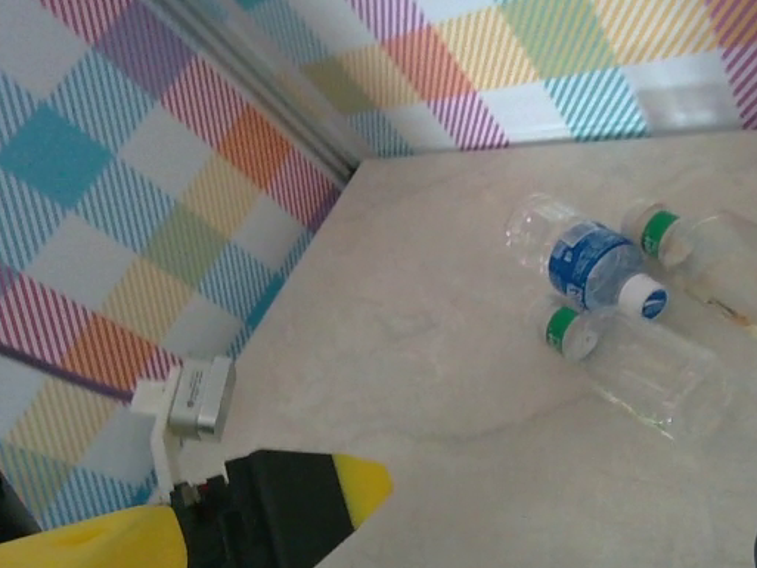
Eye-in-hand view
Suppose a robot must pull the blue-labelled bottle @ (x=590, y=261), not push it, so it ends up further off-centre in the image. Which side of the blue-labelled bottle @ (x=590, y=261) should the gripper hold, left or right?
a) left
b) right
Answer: b
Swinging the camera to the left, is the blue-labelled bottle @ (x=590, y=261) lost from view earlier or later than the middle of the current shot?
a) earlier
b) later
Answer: a
